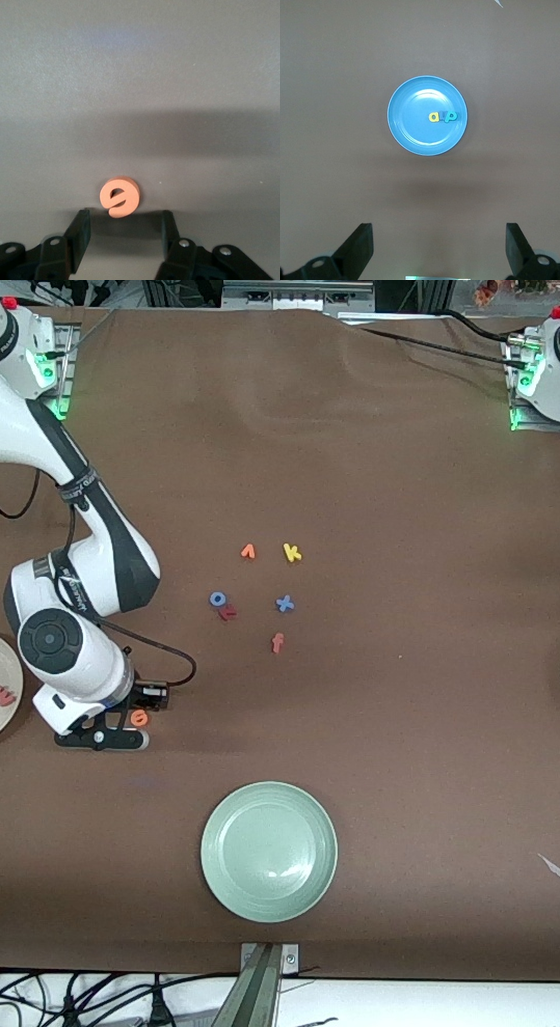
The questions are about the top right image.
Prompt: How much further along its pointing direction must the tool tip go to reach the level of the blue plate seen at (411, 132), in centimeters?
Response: Roughly 42.3 cm.

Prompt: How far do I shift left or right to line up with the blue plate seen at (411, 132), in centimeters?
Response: It's 10.1 cm left.

